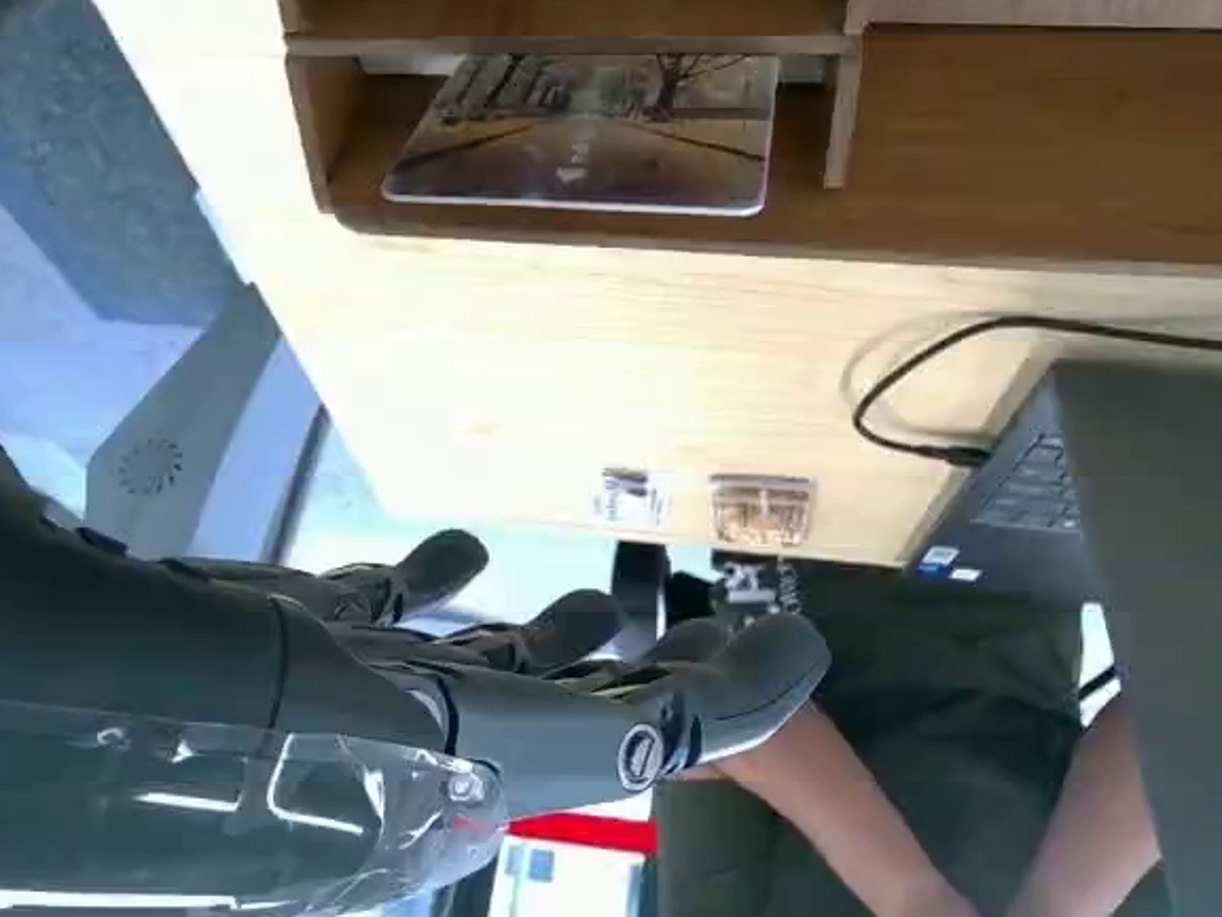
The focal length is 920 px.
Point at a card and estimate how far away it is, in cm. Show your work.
Pixel: (587, 128)
Edges: (418, 124), (771, 136)
Apparent span = √((771 - 418)² + (136 - 124)²) = 353 px
Physical span ≈ 5.5 cm
Distance from the camera = focal length × physical span / apparent span = 920 × 5.5 / 353 = 14.3 cm
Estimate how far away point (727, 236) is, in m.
0.16
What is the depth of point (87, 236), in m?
1.68
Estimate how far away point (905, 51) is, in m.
0.19
